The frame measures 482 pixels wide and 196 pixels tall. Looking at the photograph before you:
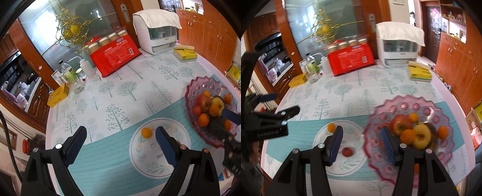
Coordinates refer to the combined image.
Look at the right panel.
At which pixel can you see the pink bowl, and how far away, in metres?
(419, 105), 0.270 metres

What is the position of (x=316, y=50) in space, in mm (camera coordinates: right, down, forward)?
(-389, -453, 614)

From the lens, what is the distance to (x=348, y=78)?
53.0 centimetres

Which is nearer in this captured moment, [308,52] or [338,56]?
[338,56]

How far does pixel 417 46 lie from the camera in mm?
420

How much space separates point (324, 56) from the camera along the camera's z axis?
1.855ft

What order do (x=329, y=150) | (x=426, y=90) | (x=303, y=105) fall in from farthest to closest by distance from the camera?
(x=303, y=105) → (x=426, y=90) → (x=329, y=150)

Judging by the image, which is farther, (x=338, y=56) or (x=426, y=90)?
(x=338, y=56)

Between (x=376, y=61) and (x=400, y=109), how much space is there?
0.483 metres

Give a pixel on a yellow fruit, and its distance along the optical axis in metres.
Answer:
(421, 138), 0.194 metres

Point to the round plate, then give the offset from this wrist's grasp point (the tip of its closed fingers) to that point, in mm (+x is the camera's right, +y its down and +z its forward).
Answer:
(353, 163), offset (-26, 142, 103)

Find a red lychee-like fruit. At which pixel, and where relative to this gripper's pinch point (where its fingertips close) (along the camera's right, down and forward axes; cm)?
(347, 151), offset (-4.2, 10.1, 10.7)

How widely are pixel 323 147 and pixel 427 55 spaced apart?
3544 mm

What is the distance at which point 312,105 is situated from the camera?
0.428 meters

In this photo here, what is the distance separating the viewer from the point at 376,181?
18.6cm

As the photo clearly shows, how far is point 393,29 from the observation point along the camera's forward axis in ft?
1.162

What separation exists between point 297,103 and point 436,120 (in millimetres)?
689

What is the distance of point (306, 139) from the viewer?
301 mm

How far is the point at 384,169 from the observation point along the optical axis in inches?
6.58

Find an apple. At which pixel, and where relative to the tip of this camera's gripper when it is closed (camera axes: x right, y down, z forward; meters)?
(400, 122), offset (0.104, 0.016, 0.100)

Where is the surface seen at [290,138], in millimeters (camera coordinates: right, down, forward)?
(-333, 162, 309)

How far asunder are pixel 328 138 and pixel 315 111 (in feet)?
1.161
